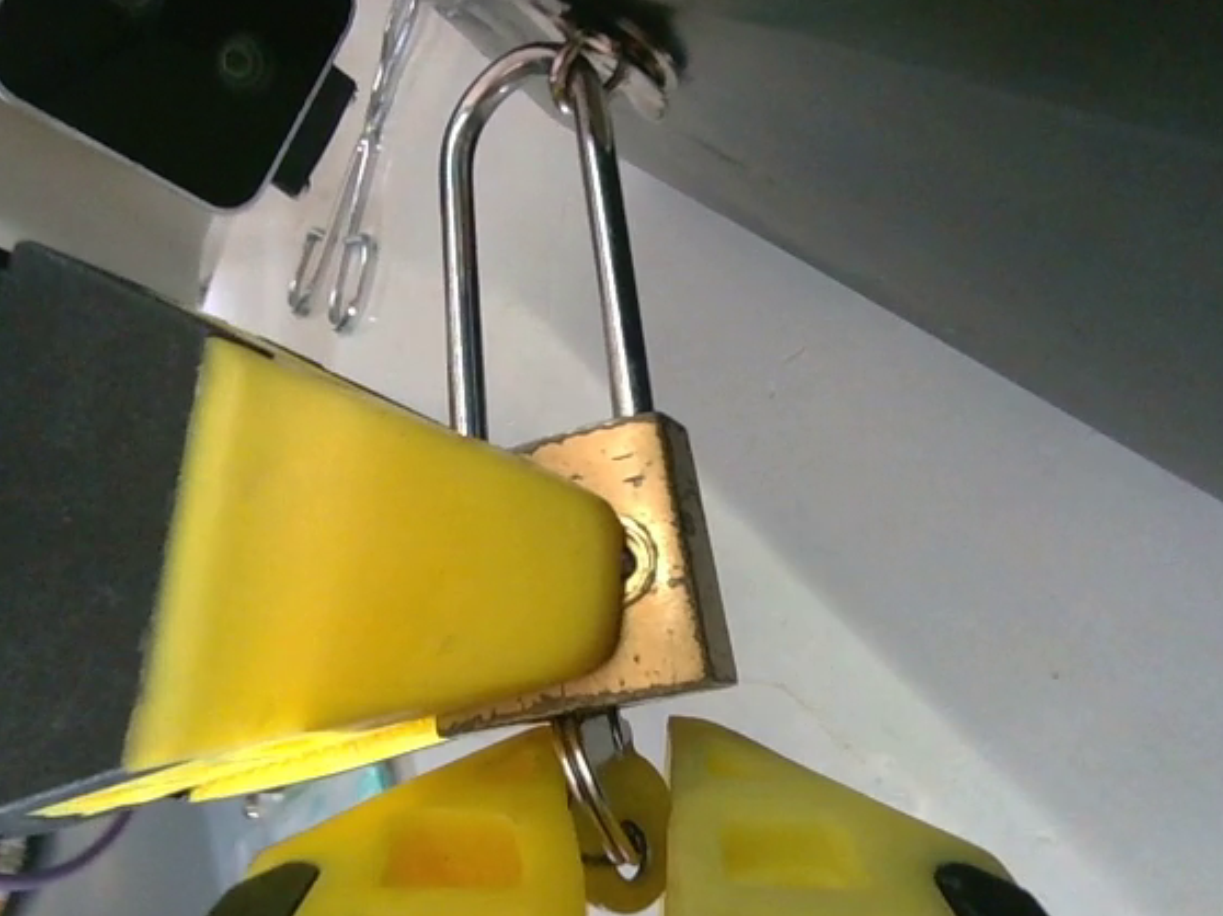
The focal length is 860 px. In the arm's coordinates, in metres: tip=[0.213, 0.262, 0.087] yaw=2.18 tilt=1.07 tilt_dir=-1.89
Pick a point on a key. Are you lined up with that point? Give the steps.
Key: at (625, 875)
Where the gripper would land, going straight down: (628, 768)
Error right in the image ≈ 0.007 m
Error up in the image ≈ -0.010 m
Image right, in the arm's axes = (cos(yaw), sin(yaw)) = (cos(2.18), sin(2.18)) = (-0.572, 0.820)
Image up, in the arm's axes = (-sin(yaw), cos(yaw)) = (-0.820, -0.572)
Move = error right * image right + error up * image up = 0.007 * (-0.572, 0.820) + (-0.010) * (-0.820, -0.572) = (0.004, 0.011) m
New position = tip + move = (0.213, 0.262) + (0.004, 0.011) = (0.217, 0.273) m
Length of the move = sqrt(0.004^2 + 0.011^2) = 0.012 m
Lined up (within 0.02 m)? 0.012 < 0.02, so yes
